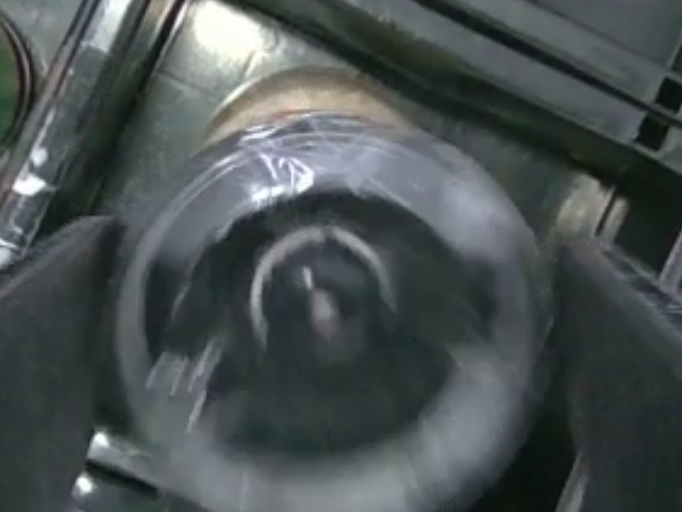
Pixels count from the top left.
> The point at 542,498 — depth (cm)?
approximately 26.9 cm
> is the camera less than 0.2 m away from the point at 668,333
yes
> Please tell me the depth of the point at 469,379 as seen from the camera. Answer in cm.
approximately 14.9 cm
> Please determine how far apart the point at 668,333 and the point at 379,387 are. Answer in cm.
approximately 5.7 cm
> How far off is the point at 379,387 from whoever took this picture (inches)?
approximately 5.8 in
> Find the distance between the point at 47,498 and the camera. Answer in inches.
approximately 5.0 in
